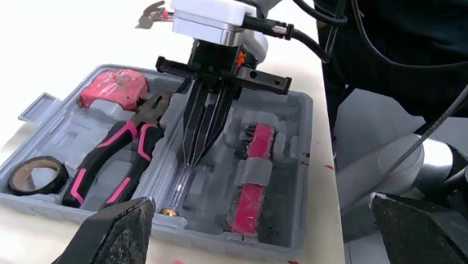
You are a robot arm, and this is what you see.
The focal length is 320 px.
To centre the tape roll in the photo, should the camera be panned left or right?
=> left
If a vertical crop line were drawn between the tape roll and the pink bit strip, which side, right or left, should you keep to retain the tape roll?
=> left
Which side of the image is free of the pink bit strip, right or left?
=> right
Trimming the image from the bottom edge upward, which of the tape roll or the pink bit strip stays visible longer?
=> the pink bit strip
